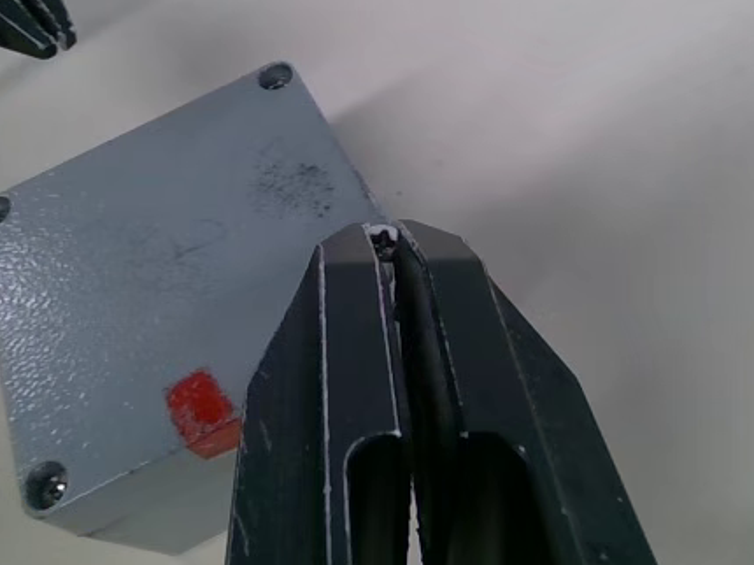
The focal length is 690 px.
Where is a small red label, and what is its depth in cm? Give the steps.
Position in the image: (202, 413)
Endpoints: (182, 381), (226, 451)
Span in pixels = sqrt((226 - 182)^2 + (451 - 381)^2) = 83 px
Real span: about 1.3 cm
Distance from the camera = focal length * real span / span in pixels = 690 * 1.3 / 83 = 10.8 cm
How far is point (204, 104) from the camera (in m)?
0.147
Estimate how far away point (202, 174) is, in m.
0.136
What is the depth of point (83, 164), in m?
0.143
